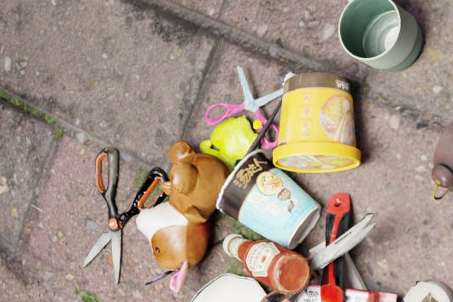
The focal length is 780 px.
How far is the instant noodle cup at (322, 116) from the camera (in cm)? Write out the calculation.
Edges: (316, 72), (316, 173)
Actual size across the view ≈ 13.7 cm
Apparent size = 173 - 72 = 101 px
Distance = focal length * actual size / apparent size = 780 * 13.7 / 101 = 105.8 cm
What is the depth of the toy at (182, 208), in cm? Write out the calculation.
Edges: (227, 167), (169, 286)
Actual size across the view ≈ 19.6 cm
Apparent size = sqrt((227 - 169)^2 + (286 - 167)^2) = 132 px
Distance = focal length * actual size / apparent size = 780 * 19.6 / 132 = 115.8 cm
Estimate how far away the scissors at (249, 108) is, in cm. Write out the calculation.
Edges: (205, 113), (276, 143)
Actual size across the view ≈ 11.3 cm
Apparent size = sqrt((276 - 205)^2 + (143 - 113)^2) = 77 px
Distance = focal length * actual size / apparent size = 780 * 11.3 / 77 = 114.5 cm
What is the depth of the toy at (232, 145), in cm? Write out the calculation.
Edges: (246, 116), (214, 156)
Actual size across the view ≈ 7.7 cm
Apparent size = sqrt((246 - 214)^2 + (156 - 116)^2) = 51 px
Distance = focal length * actual size / apparent size = 780 * 7.7 / 51 = 117.8 cm
